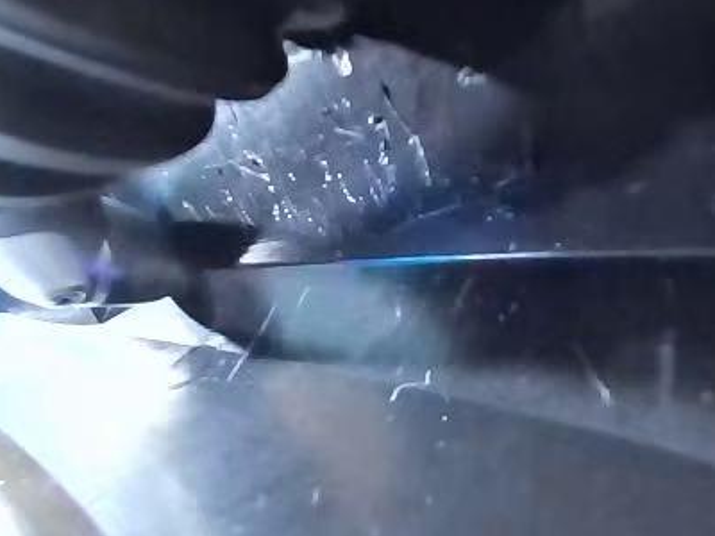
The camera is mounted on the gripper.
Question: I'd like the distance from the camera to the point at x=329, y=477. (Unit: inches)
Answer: Roughly 3.5 inches

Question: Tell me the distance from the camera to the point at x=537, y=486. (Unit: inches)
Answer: Roughly 2.8 inches

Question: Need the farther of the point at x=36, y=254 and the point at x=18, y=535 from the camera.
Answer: The point at x=36, y=254

